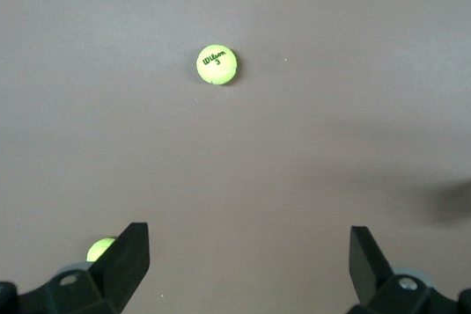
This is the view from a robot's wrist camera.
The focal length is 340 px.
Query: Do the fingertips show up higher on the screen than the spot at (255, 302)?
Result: Yes.
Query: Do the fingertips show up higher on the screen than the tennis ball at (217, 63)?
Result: No.
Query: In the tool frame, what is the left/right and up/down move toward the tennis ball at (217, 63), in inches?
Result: Move the gripper 3.2 in to the left and 4.5 in up.
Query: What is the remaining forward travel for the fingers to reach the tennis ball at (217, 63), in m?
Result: Something like 0.415 m.
